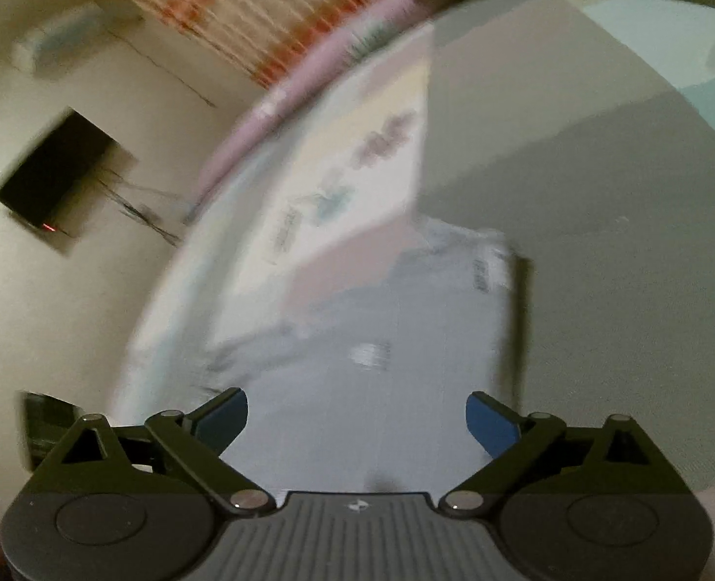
the spot at pixel (247, 44) vs the spot at pixel (108, 274) farther = spot at pixel (247, 44)
the spot at pixel (189, 307) camera depth (metres) = 0.66
viewer distance to the spot at pixel (610, 275) (metres) = 0.14
3D dist the spot at pixel (452, 100) to the spot at pixel (108, 274) (metres) = 1.87
